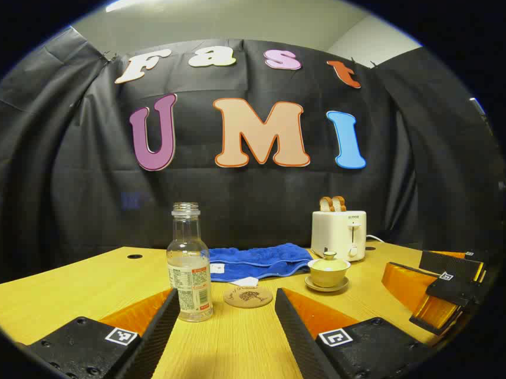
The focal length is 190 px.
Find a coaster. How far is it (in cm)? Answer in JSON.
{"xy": [246, 296], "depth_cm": 32.4}
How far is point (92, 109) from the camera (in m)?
0.65
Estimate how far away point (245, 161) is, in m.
0.66
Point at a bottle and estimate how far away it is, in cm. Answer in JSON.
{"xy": [186, 249], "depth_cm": 24.0}
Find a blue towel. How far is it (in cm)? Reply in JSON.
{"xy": [259, 263], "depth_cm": 47.0}
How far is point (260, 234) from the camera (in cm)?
68.8
